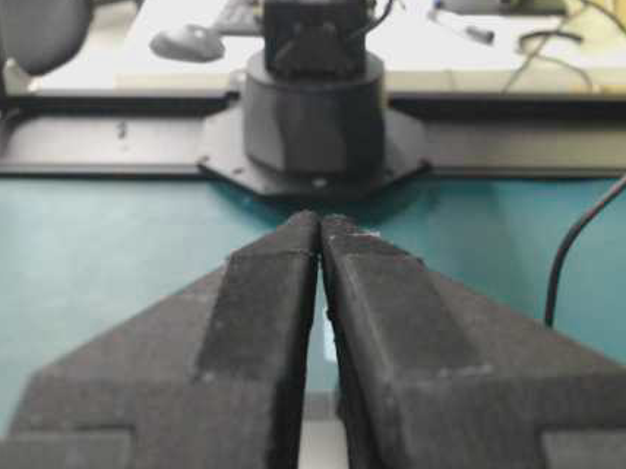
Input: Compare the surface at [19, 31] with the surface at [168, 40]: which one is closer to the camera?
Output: the surface at [168, 40]
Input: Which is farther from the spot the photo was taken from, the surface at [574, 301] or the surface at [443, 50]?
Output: the surface at [443, 50]
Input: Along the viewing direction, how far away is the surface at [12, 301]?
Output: 59.0 cm
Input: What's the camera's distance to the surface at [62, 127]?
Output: 82.6 cm
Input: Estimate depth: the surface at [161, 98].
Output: 86.2 cm
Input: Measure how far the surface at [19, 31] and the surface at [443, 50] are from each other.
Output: 95.3 cm
